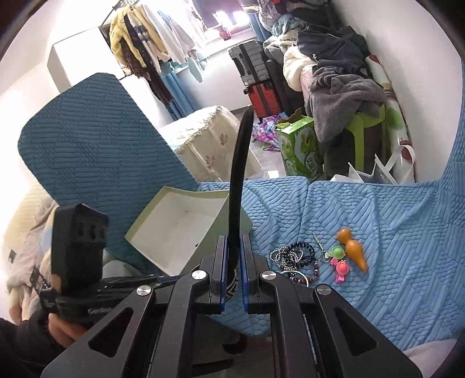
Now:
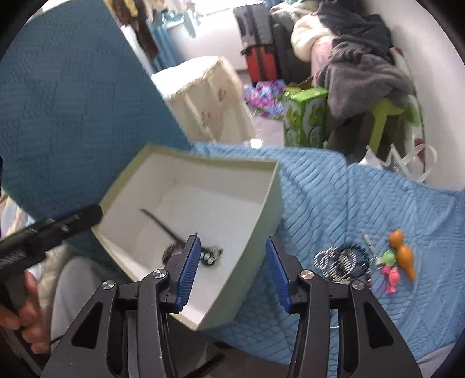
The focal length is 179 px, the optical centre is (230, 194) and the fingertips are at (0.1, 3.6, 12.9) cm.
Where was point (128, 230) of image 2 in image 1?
[152, 243]
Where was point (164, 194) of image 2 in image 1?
[179, 220]
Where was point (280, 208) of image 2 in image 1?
[250, 222]
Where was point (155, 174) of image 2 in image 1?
[171, 206]
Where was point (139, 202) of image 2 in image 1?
[160, 224]
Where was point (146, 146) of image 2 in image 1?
[163, 188]
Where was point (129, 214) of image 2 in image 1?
[154, 233]
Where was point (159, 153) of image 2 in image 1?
[173, 192]
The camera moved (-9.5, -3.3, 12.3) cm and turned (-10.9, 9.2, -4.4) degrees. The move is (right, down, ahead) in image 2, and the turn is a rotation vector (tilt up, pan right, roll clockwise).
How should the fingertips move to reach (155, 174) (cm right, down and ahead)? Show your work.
Same point in image 1: (171, 206)
Lens distortion: too large to triangulate
Depth by eye ≈ 31.5 cm
Right of the camera ≈ -14.2 cm
Down from the camera ≈ -3.7 cm
From the fingertips = (right, down, depth) − fingertips = (-14.2, -3.7, 31.5) − (0.1, 3.6, 12.9) = (-14.3, -7.3, 18.6) cm
Between the fingers? no
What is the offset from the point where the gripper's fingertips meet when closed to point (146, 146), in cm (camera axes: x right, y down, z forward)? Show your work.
Same point in image 1: (163, 188)
Lens distortion: too large to triangulate
Depth by eye ≈ 28.5 cm
Right of the camera ≈ -14.9 cm
Down from the camera ≈ -8.4 cm
From the fingertips = (right, down, depth) − fingertips = (-14.9, -8.4, 28.5) − (0.1, 3.6, 12.9) = (-15.0, -12.0, 15.6) cm
Between the fingers? no
